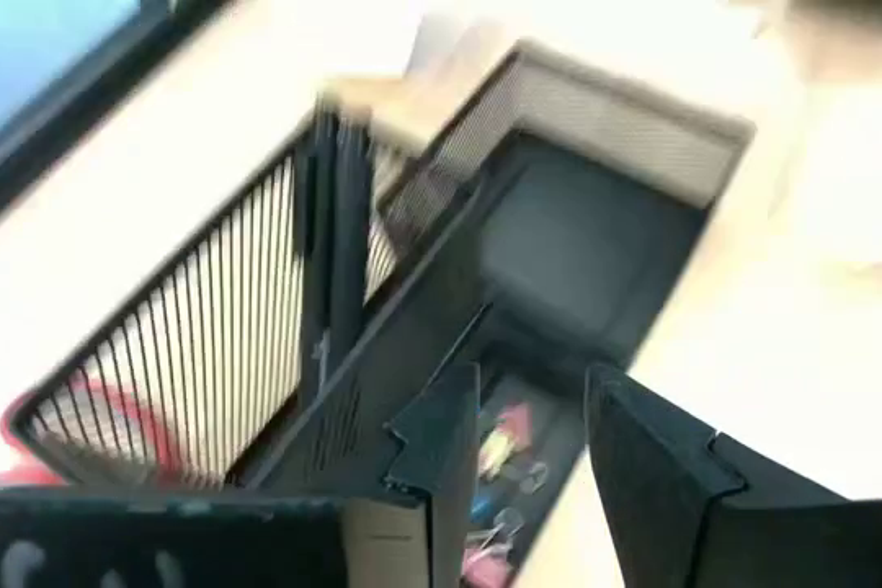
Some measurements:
Gripper aimed at the organizer at (593, 245), within 0.81 inches? True or false?
false
So how far away from us is the organizer at (593, 245) in this picture?
9.0 inches
